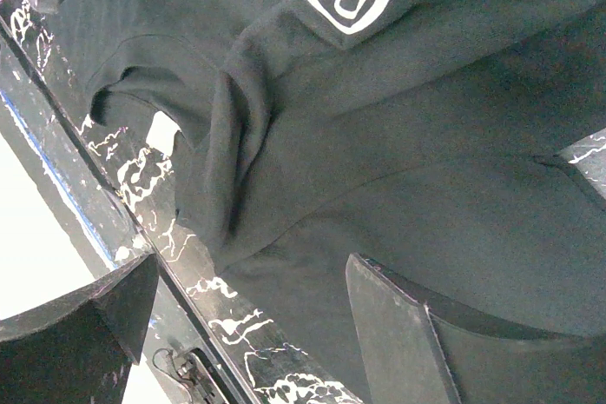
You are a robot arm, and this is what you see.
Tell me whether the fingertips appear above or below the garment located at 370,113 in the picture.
Below.

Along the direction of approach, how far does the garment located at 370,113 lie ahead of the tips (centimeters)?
9.0 centimeters.

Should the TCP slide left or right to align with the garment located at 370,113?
Right.

